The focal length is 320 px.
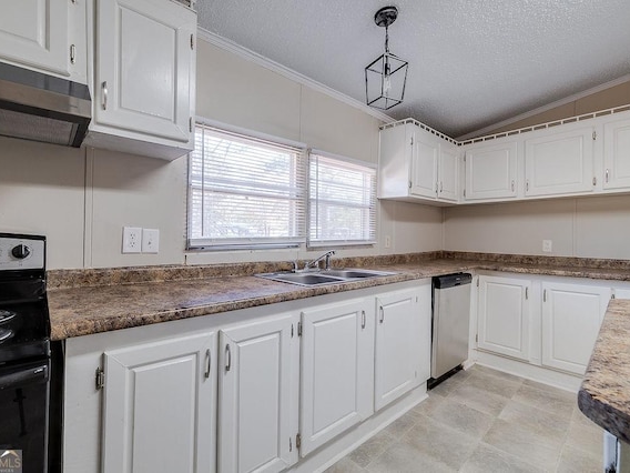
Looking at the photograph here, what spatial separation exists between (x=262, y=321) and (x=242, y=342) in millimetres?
119

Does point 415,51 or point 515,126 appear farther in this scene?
point 515,126

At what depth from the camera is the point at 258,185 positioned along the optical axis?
6.85 ft

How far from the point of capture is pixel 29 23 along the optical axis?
103 cm

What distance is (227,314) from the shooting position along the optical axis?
4.06ft

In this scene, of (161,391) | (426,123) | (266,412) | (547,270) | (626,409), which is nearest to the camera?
(626,409)

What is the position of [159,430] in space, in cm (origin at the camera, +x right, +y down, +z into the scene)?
(-53, 65, 106)

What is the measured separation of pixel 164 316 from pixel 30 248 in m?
0.73

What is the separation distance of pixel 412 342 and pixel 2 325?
2111mm

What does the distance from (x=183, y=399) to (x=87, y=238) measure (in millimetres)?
882

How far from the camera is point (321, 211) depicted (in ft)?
8.20

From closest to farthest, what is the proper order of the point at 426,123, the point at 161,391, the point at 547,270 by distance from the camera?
the point at 161,391 < the point at 547,270 < the point at 426,123

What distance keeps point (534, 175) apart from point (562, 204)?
444 mm

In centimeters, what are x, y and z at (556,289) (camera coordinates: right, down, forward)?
(192, 42, 259)

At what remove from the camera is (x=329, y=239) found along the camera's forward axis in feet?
8.36

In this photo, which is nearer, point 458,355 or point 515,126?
point 458,355

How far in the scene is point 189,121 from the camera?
1.43m

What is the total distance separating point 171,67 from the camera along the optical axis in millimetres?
1375

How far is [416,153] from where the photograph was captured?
2.88 meters

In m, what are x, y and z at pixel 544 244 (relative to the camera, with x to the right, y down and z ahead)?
(2.21, 0.08, 3.14)

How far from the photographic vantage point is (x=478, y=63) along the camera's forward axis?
7.86 feet

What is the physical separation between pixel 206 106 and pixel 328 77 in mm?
991
